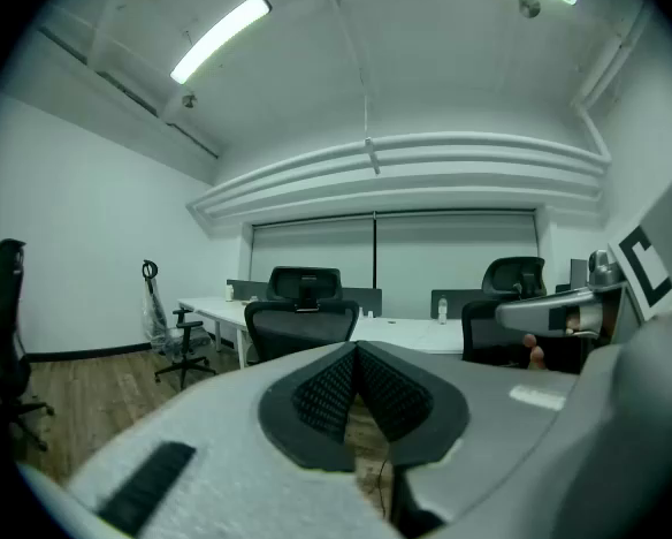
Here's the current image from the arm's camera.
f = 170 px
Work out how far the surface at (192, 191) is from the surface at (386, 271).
2.96m
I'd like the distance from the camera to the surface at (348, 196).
1.64m
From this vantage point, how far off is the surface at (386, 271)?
1.66m
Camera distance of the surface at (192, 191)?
2.10m
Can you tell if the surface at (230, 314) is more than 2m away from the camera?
nope
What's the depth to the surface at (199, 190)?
2.20m
